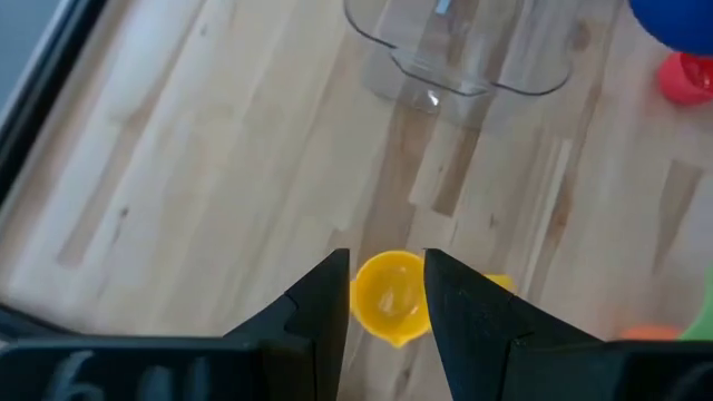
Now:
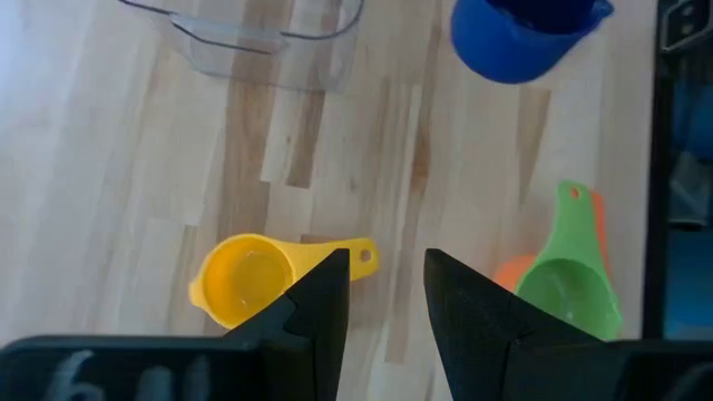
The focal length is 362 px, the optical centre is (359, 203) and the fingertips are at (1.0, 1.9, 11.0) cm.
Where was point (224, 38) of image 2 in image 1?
[428, 75]
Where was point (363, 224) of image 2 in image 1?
[497, 260]
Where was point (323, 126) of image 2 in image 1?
[473, 161]
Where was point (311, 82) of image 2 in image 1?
[472, 121]
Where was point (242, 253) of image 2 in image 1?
[395, 267]
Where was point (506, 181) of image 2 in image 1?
[642, 248]
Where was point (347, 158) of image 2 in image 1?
[490, 195]
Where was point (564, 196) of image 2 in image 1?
out of view
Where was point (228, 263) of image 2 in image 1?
[382, 274]
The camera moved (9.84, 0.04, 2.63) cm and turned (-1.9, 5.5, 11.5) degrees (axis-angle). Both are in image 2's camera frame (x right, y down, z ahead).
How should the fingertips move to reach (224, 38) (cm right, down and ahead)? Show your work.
In image 1: (428, 75)
Lens distortion: small
Corrected for the turn = (428, 75) rotated by (1.9, -5.5, -11.5) degrees = (365, 55)
Parallax in x = 365 - 224 = 141 px
Pixels from centre = 365 - 359 = 6 px
Depth = (focal length * move right - pixels from centre * move ahead) / parallax = (362 * 9.84 - 6 * 2.63) / 141 = (3562.08 - 15.78) / 141 = 3546.3 / 141 = 25.2 cm
Right of the camera: about -9.4 cm
Down from the camera: about -11.6 cm
Offset = (right, down, depth) - fingertips = (-9.4, -11.6, 25.2) - (1.0, 1.9, 11.0) = (-10.4, -13.5, 14.2) cm
Would closing now pinch that exact spot? no
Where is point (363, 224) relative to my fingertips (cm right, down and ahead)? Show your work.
In image 1: (497, 260)
Lens distortion: small
Corrected for the turn = (497, 260) rotated by (1.9, -5.5, -11.5) degrees = (465, 222)
Parallax in x = 465 - 363 = 102 px
Pixels from centre = 465 - 359 = 106 px
Depth = (focal length * move right - pixels from centre * move ahead) / parallax = (362 * 9.84 - 106 * 2.63) / 102 = (3562.08 - 278.78) / 102 = 3283.3 / 102 = 32.2 cm
Right of the camera = (x - centre x) * depth / focal length = (363 - 359) * 32.2 / 362 = 0.4 cm
Down from the camera = (y - centre y) * depth / focal length = (224 - 203) * 32.2 / 362 = 1.9 cm
Offset = (right, down, depth) - fingertips = (0.4, 1.9, 32.2) - (1.0, 1.9, 11.0) = (-0.6, 0.0, 21.2) cm
Would closing now pinch that exact spot? no
